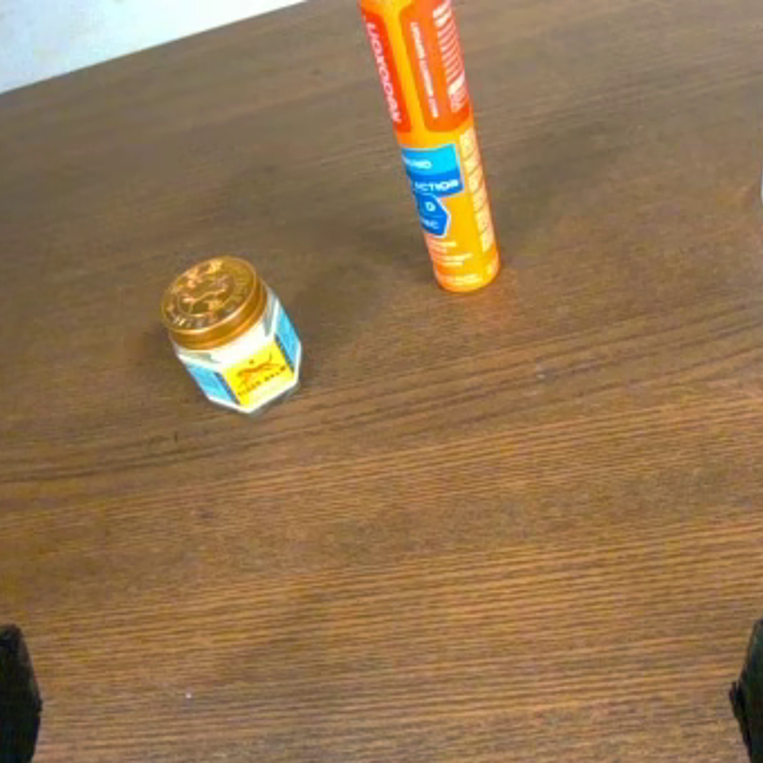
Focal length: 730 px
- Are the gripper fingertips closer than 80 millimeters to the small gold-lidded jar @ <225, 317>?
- no
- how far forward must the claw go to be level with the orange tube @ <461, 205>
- About 8.2 inches, forward only.
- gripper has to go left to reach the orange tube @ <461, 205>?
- no
